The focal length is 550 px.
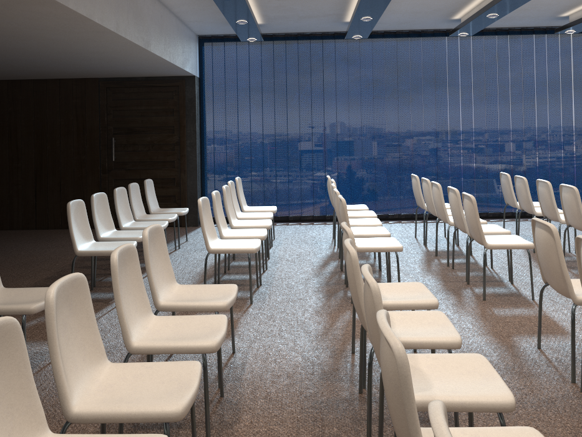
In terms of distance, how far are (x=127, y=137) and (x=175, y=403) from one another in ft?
24.1

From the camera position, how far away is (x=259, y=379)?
347 cm

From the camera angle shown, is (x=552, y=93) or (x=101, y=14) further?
(x=552, y=93)

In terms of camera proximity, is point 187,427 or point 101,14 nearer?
point 187,427

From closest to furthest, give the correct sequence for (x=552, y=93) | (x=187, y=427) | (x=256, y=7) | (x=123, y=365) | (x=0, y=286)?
(x=123, y=365) → (x=187, y=427) → (x=0, y=286) → (x=256, y=7) → (x=552, y=93)

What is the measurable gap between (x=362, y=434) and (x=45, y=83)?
7.99 m

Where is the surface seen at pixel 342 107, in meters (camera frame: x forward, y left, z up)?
(8.89, -0.86, 1.82)

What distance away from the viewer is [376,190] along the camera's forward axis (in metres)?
9.06

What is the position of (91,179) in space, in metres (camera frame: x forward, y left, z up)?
(8.94, 3.25, 0.64)

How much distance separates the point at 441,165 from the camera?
8988mm

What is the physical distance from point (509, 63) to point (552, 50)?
744 mm

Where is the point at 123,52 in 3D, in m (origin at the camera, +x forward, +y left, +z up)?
(6.13, 1.95, 1.91)

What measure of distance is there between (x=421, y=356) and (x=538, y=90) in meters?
7.62

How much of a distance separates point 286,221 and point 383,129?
2.25 m

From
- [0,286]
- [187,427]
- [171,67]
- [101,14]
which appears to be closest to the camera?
[187,427]

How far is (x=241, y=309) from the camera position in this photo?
4.77 metres

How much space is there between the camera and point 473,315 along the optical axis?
4499 mm

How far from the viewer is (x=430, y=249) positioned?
22.8 feet

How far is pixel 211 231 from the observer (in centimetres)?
524

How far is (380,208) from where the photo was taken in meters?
9.12

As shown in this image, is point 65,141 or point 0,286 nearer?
point 0,286

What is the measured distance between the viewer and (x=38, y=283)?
5.76m

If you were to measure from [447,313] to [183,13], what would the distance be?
515cm
